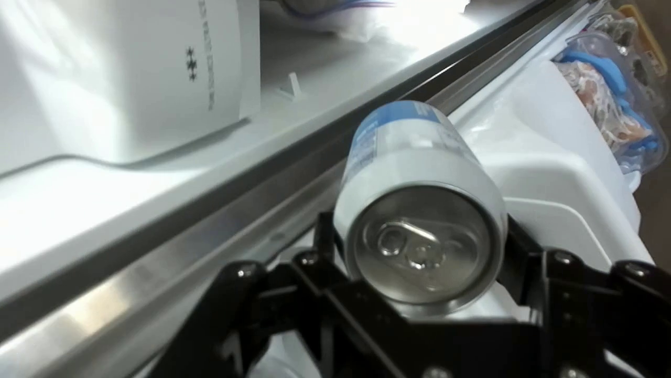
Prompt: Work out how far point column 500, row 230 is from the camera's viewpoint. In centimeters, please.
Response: 13.8 centimeters

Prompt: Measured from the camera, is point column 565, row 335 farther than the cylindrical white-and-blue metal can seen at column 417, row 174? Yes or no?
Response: no

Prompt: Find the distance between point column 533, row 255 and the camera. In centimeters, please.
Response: 12.7 centimeters

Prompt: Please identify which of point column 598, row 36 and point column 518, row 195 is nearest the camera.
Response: point column 518, row 195

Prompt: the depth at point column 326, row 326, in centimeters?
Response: 10.1 centimeters

